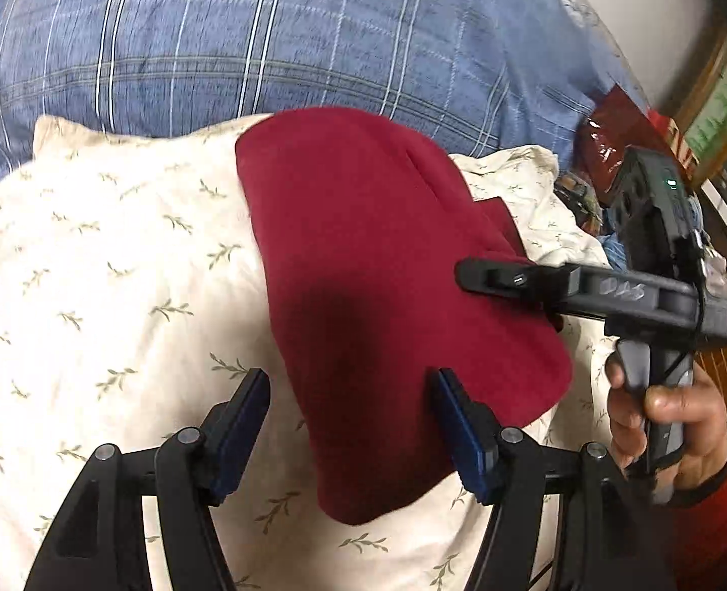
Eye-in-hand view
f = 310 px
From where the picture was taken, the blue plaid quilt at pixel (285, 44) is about 219 millimetres away.
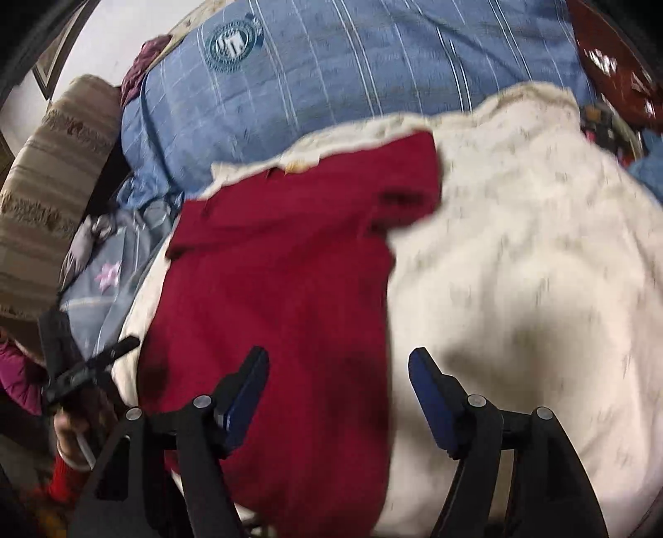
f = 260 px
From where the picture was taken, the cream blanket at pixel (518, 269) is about 152 millimetres away.
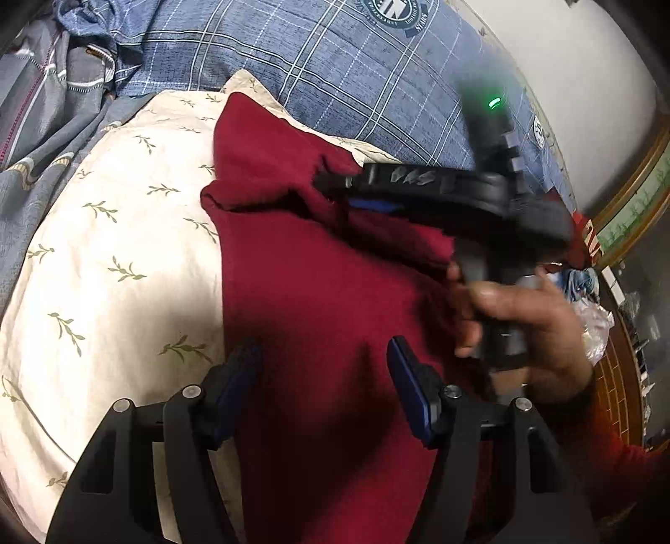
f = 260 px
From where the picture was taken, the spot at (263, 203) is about 161 millimetres away.
